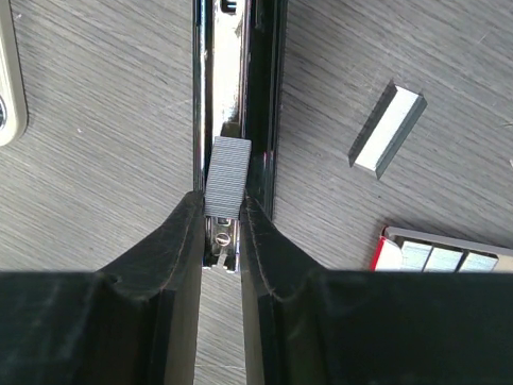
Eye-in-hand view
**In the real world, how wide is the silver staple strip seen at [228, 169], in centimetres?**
1.2

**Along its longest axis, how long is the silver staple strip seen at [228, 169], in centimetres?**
2.6

